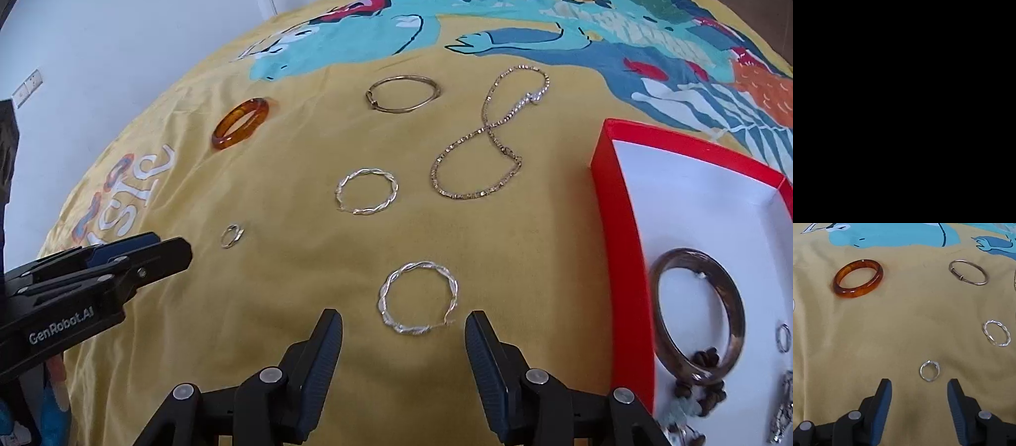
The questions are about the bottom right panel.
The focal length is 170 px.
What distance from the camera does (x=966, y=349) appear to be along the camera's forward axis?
0.557ft

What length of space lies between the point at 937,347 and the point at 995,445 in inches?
4.85

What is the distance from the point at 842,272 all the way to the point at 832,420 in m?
0.206

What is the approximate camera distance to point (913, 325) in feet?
0.608

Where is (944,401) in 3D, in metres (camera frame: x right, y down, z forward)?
(0.034, 0.058, 0.138)

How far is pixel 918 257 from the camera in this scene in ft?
0.858

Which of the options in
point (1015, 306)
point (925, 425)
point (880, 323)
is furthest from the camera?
point (1015, 306)

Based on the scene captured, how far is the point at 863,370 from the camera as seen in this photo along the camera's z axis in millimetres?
153

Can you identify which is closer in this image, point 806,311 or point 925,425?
point 925,425

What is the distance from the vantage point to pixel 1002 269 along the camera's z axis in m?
0.262

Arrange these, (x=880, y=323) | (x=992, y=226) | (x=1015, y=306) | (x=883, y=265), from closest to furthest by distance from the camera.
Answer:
(x=880, y=323), (x=1015, y=306), (x=883, y=265), (x=992, y=226)

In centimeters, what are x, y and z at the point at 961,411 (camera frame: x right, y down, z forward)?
(2.9, 4.0, 7.9)

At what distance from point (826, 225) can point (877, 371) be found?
0.502 m

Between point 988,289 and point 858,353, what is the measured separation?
0.668 feet

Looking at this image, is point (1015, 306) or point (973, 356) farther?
point (1015, 306)

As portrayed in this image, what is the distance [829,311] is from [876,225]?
0.998 ft

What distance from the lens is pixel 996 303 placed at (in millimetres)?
214

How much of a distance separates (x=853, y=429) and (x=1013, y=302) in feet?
0.843

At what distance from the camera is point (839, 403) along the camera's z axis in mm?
132

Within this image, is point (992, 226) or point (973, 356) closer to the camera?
point (973, 356)

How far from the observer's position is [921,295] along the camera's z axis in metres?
0.212

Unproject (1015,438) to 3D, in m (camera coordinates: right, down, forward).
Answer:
(0.052, 0.050, 0.056)

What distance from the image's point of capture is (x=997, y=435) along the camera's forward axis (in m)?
0.056
